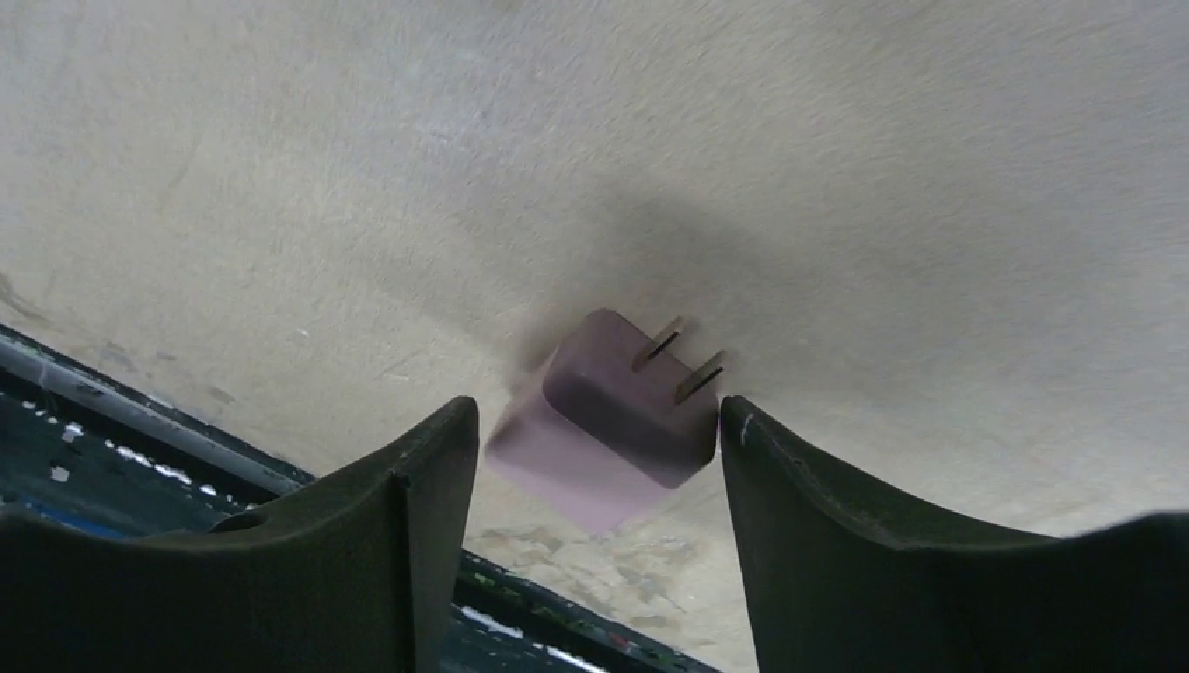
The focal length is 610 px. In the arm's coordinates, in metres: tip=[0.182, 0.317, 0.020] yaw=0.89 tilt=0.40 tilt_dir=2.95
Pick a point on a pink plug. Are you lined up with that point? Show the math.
Pink plug: at (617, 400)
Where the gripper would land: (599, 408)
Gap right in the image ≈ 0.005 m
Gap up in the image ≈ 0.008 m
Image right, in the arm's axes = (cos(yaw), sin(yaw)) = (cos(0.89), sin(0.89)) = (0.629, 0.777)
Image up, in the arm's axes = (-sin(yaw), cos(yaw)) = (-0.777, 0.629)
Move = gap right × image right + gap up × image up = 0.005 × (0.629, 0.777) + 0.008 × (-0.777, 0.629) = (-0.003, 0.009) m
Goal = tip + move = (0.182, 0.317) + (-0.003, 0.009) = (0.179, 0.326) m
Distance to move = √((-0.003)² + 0.009²) = 0.009 m
Lined up (within 0.02 m)? 0.009 < 0.02, so yes
